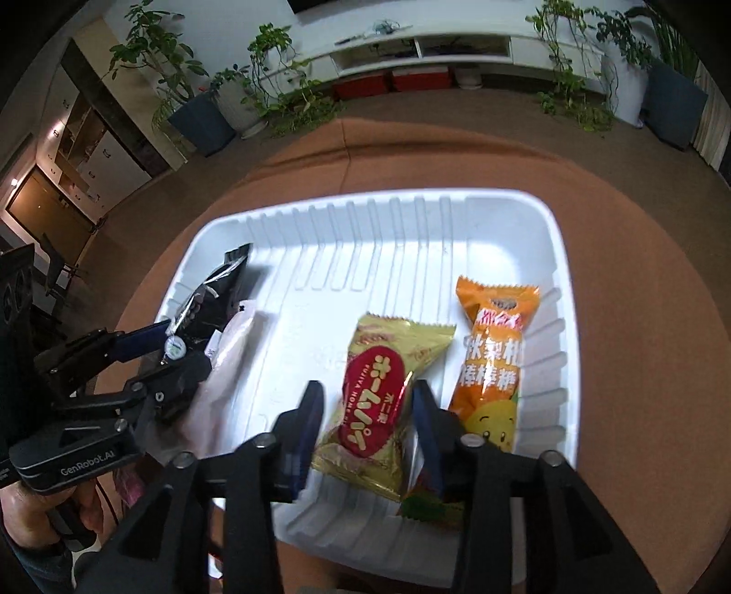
**Planning a pinch grasp on the red oval label at (384, 392): how wide is it? No need to be exact.**
1 in

**How much distance separates the camera from the orange packet at (494, 347)? No need to be exact.**
4 in

**Tell me the distance from the viewpoint to the red oval label at (384, 392). No need to be exact.**
5 in

